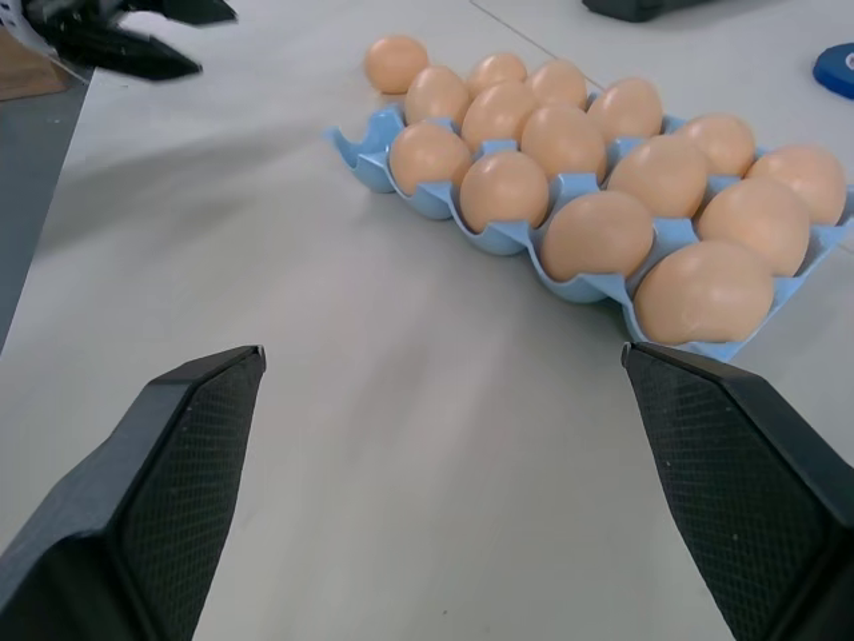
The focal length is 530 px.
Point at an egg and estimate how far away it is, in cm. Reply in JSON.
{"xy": [505, 186], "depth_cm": 22.8}
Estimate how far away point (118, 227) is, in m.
0.301
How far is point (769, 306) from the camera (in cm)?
18.2
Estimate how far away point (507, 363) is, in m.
0.216
